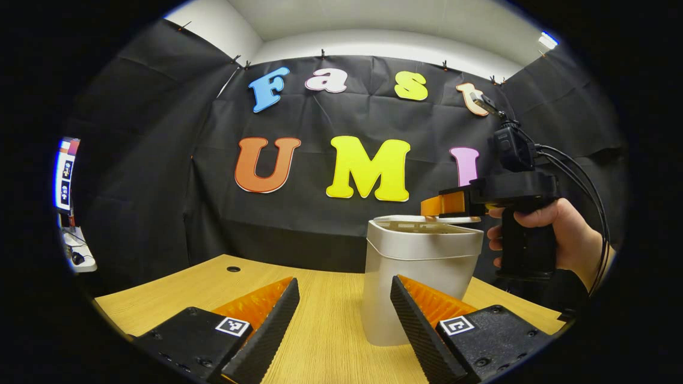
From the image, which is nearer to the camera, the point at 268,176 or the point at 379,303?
the point at 379,303

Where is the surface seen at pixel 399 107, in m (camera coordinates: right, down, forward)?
(0.281, -0.475, 0.835)

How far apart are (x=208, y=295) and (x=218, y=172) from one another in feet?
2.00

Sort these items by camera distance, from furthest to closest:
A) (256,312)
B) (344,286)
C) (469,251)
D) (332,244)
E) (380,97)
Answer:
(380,97)
(332,244)
(344,286)
(469,251)
(256,312)

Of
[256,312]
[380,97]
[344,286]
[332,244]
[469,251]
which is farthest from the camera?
[380,97]

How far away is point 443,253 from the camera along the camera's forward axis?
0.772 feet

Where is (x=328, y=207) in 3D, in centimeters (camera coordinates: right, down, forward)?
(-5.1, 6.9, 74.5)

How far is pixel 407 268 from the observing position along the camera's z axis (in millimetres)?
236

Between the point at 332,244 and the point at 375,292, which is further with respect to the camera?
the point at 332,244

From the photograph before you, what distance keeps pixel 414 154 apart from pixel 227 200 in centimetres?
84.7

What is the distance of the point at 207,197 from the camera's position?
2.352 ft

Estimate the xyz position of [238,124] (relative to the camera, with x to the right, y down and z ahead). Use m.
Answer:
(-0.516, -0.392, 0.813)

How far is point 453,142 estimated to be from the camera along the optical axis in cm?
78.7

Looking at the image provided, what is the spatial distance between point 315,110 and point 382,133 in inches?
13.35

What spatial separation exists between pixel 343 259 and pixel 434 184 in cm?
52.1

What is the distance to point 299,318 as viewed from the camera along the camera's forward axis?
343 millimetres

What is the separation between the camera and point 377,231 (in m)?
0.30

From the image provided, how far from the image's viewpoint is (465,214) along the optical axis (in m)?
0.17

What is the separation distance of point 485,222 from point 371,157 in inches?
25.11

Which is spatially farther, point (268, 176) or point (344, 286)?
point (268, 176)

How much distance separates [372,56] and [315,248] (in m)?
1.24

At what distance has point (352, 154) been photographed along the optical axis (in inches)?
31.25

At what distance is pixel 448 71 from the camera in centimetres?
86.2
